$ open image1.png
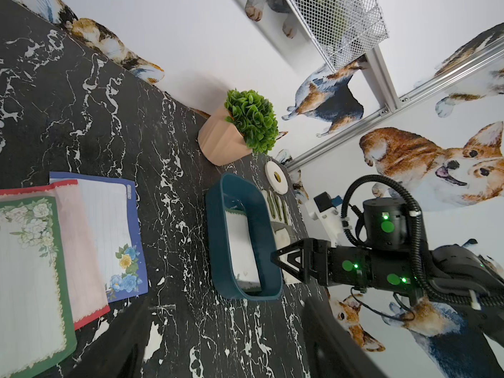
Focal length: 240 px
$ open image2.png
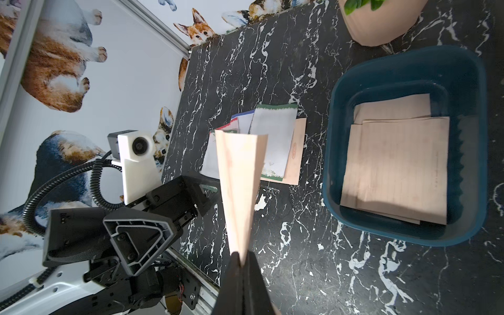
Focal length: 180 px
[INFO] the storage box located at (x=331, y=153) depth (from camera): 296 mm
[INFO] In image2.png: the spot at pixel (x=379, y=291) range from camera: 272 mm
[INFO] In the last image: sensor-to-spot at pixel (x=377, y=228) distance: 250 mm
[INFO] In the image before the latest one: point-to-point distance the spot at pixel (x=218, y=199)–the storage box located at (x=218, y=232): 61 mm
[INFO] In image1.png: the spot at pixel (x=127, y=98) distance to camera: 447 mm
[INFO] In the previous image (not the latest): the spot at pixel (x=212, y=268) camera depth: 449 mm
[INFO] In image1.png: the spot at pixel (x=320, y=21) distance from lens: 408 mm
